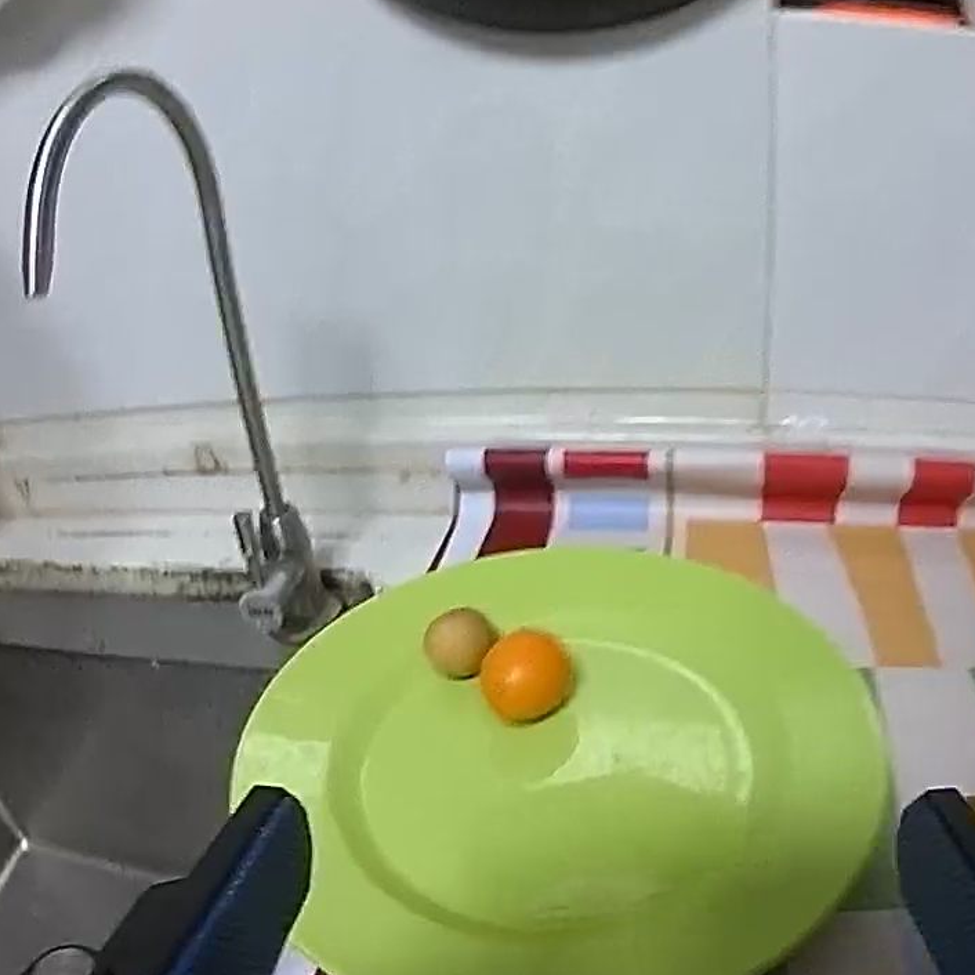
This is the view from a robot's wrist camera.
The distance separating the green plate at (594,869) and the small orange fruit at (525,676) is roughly 74 mm.
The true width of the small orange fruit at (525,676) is 32 mm.
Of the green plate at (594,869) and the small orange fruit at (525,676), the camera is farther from the small orange fruit.
